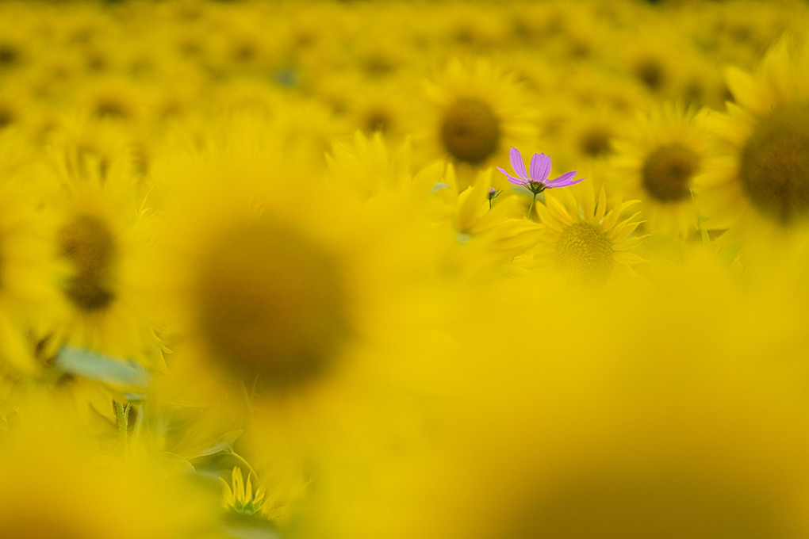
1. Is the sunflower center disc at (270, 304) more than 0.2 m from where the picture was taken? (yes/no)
Yes.
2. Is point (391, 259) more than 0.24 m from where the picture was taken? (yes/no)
Yes.
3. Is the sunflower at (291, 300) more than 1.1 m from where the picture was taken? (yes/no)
No.
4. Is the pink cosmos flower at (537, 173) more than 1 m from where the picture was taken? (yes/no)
No.
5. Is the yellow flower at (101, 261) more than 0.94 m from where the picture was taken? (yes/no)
No.
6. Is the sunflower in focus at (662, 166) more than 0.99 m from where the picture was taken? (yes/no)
Yes.
